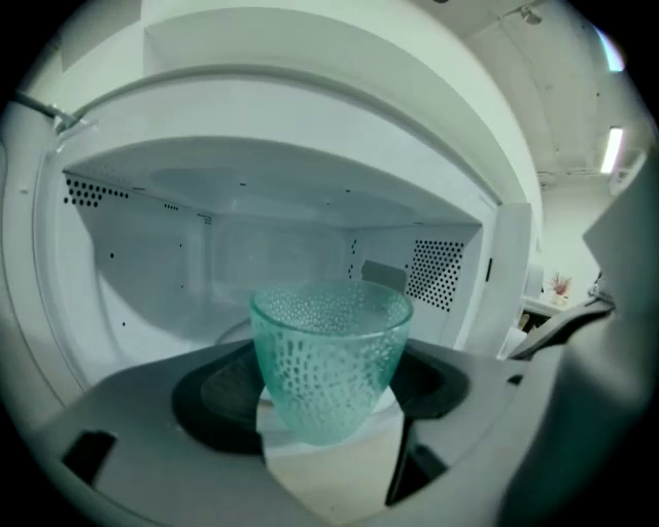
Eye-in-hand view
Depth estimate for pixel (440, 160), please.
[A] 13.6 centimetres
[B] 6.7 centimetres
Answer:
[B]
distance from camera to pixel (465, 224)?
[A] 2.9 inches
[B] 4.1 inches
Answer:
[B]
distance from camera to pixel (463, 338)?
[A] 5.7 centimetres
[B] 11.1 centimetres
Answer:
[B]
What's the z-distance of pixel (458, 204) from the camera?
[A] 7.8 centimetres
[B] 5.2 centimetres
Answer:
[A]
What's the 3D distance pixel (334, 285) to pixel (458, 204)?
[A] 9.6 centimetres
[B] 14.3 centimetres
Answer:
[A]
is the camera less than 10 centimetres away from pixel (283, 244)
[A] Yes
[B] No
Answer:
[B]
